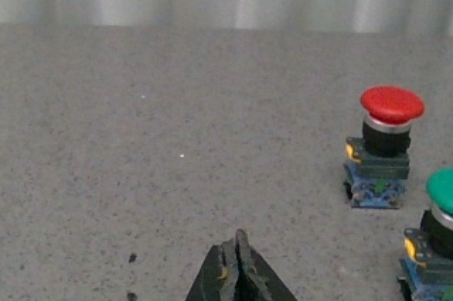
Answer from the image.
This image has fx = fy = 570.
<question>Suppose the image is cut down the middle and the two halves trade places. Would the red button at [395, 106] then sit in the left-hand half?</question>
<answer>Yes.</answer>
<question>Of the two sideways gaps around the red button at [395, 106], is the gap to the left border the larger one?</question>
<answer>Yes.</answer>
